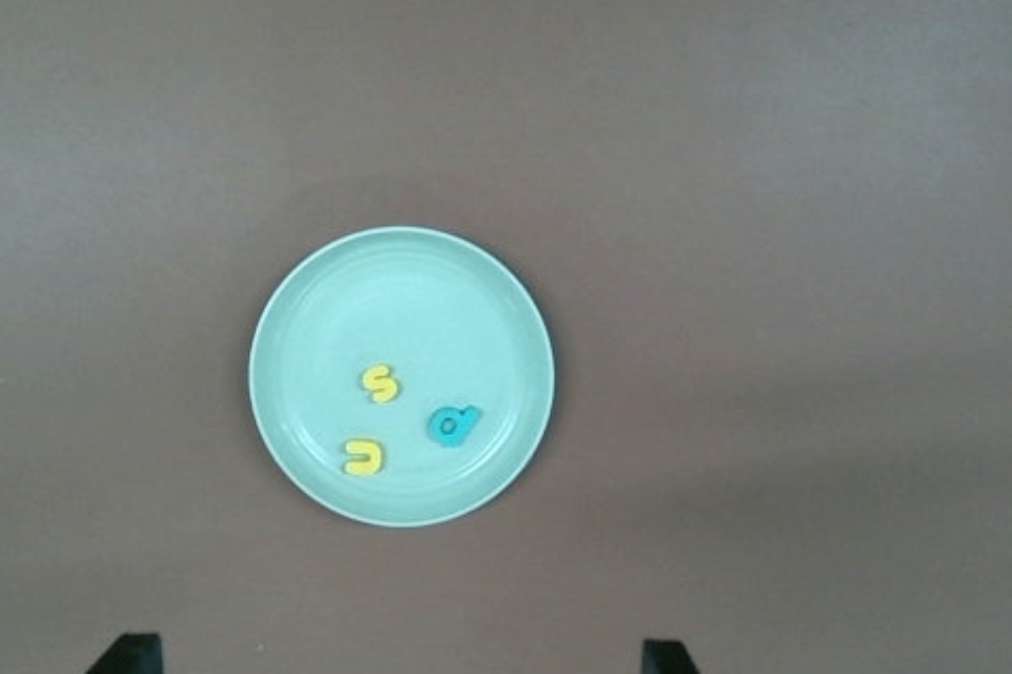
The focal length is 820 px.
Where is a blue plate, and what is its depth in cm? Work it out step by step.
Location: (399, 370)
Edges: (250, 376), (553, 376)
Size in the image = 553 - 250 = 303 px
Real size: about 19.8 cm
Depth = focal length * real size / size in the image = 820 * 19.8 / 303 = 53.6 cm
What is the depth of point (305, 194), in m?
0.536
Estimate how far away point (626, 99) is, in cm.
53.2
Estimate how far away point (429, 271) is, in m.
0.539
